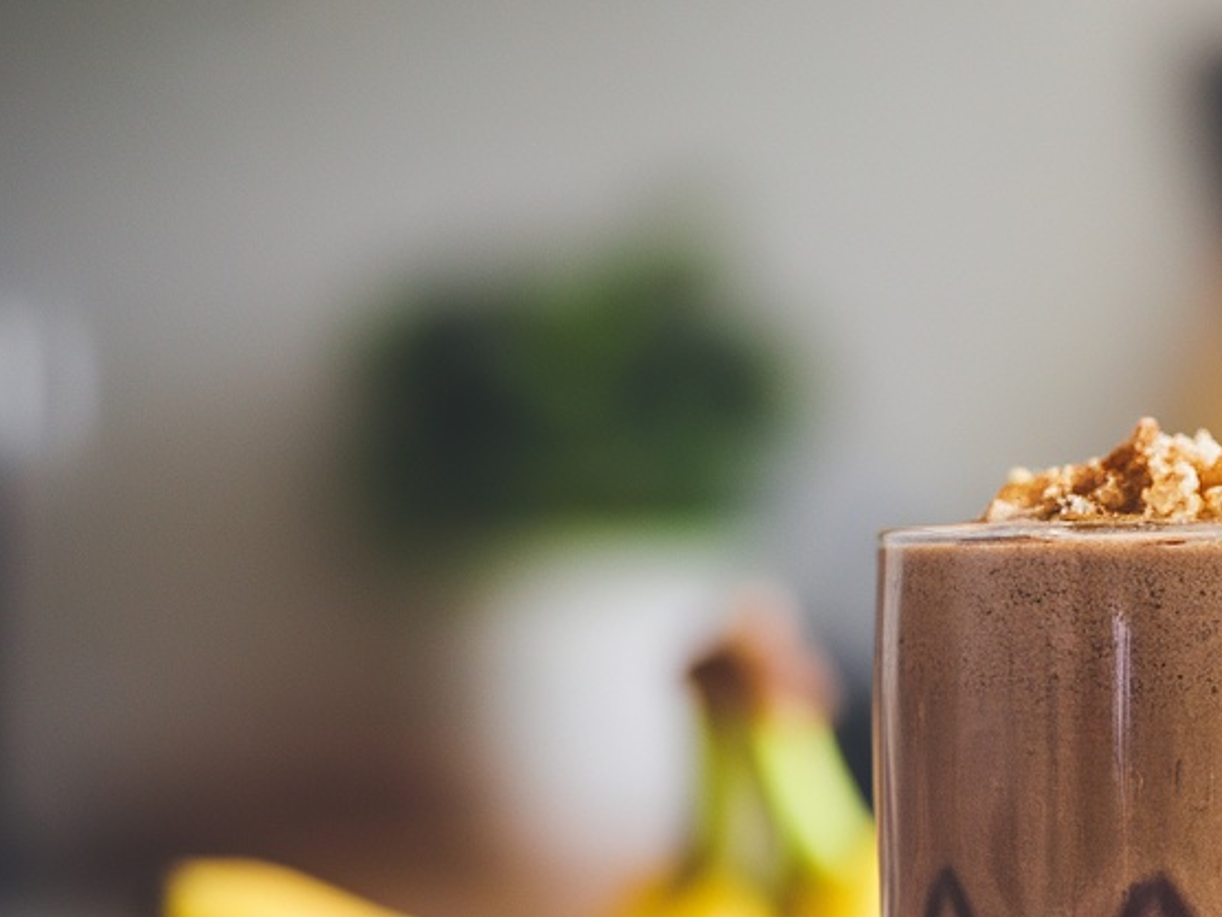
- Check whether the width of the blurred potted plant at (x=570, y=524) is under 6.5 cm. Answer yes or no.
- no
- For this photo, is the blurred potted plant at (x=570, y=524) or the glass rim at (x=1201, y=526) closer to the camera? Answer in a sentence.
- The nearer to the camera, of the blurred potted plant at (x=570, y=524) and the glass rim at (x=1201, y=526), is the glass rim.
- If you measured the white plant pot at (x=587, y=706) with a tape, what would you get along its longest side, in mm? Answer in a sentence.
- Physically, the white plant pot at (x=587, y=706) is about 130 mm in length.
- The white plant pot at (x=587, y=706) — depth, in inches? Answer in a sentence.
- The range from the camera to the white plant pot at (x=587, y=706) is 54.4 in.
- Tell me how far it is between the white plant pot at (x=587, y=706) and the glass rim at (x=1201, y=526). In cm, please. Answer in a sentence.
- The real-world distance between the white plant pot at (x=587, y=706) and the glass rim at (x=1201, y=526) is approximately 87.8 cm.
